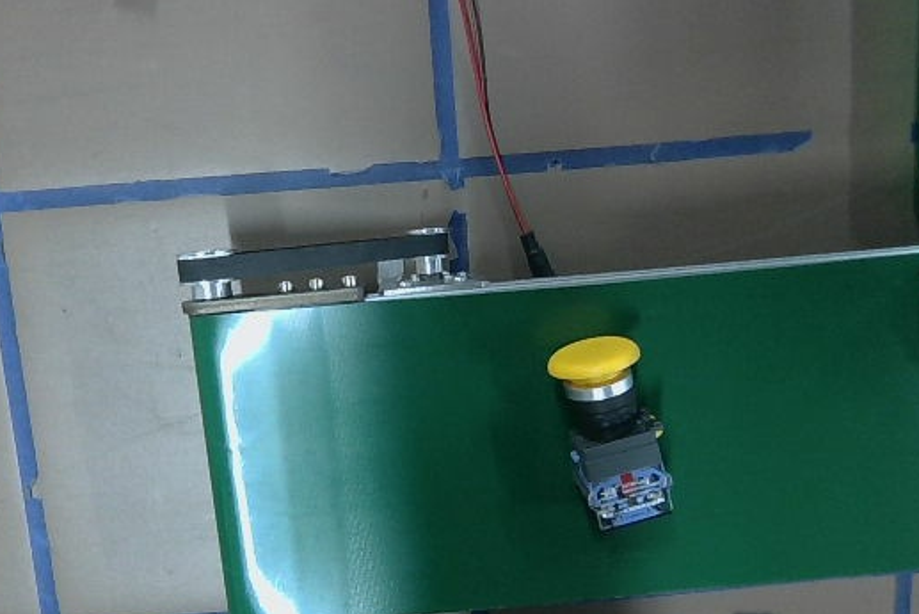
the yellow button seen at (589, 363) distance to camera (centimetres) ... 35
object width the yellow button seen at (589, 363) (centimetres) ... 2
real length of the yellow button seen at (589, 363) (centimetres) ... 4
